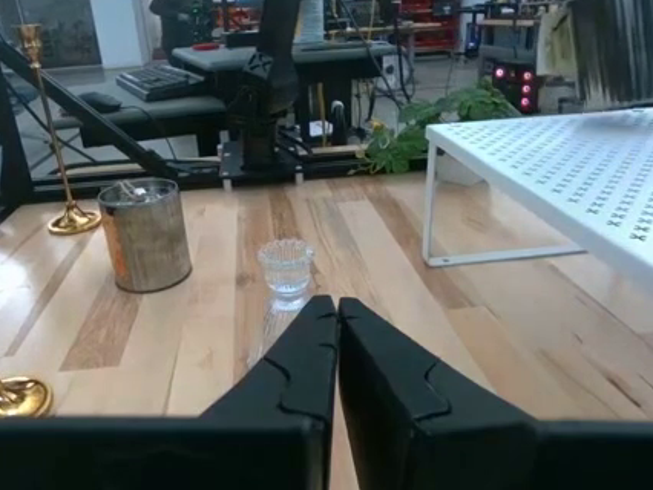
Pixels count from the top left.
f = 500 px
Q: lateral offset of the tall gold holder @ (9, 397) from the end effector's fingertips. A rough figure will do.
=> Maybe 20 centimetres left.
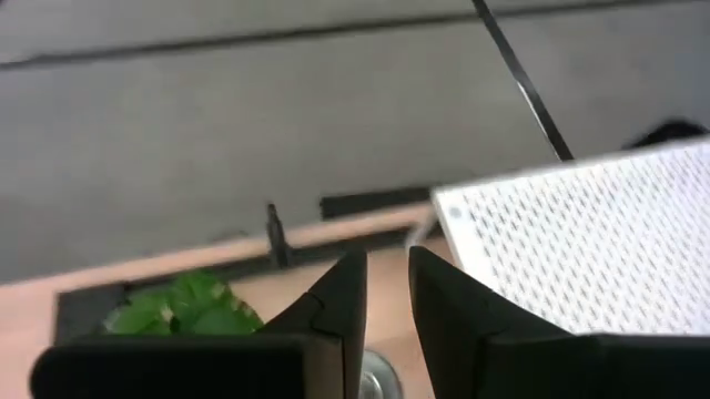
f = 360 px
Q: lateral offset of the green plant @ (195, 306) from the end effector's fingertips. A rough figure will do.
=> Maybe 13 centimetres left.
